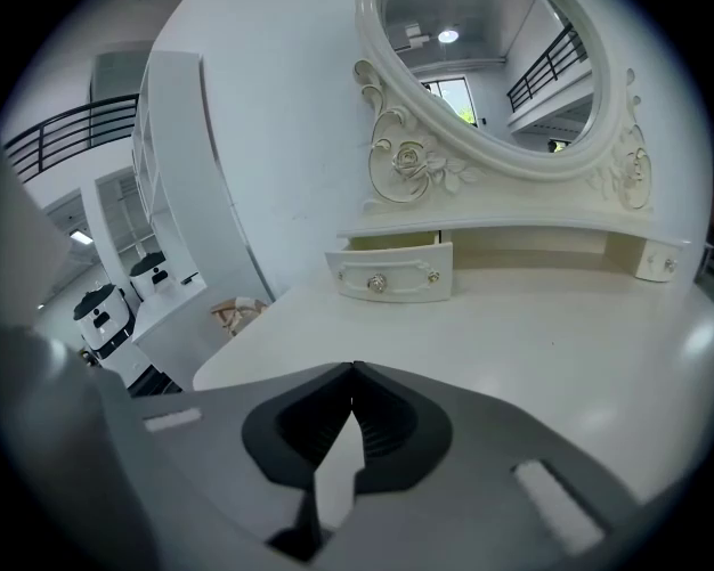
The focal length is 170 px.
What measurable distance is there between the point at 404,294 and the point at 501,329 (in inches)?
5.24

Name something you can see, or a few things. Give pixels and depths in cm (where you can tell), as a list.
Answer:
- round knob (378, 284): 24.6 cm
- oval mirror (492, 75)

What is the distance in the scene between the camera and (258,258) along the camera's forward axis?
2.627 ft

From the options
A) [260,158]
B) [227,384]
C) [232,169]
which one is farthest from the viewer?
[232,169]

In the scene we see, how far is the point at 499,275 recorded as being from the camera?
24.8 centimetres

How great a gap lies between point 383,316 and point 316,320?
0.102 metres

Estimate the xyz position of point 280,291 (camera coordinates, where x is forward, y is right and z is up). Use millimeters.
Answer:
(860, -403, -30)

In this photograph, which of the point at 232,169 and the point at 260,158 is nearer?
the point at 260,158

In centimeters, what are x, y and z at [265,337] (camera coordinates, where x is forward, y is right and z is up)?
(24.3, -14.2, -8.2)

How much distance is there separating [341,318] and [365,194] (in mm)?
348

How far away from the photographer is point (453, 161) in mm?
272

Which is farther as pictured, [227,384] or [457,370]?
[227,384]

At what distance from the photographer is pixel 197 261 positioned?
0.564 m

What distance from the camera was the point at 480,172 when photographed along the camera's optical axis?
0.262m

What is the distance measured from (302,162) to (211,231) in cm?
52.0

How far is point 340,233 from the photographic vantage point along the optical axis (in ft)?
1.021

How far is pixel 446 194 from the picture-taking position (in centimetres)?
31.1

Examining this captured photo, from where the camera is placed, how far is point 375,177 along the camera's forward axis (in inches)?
13.49
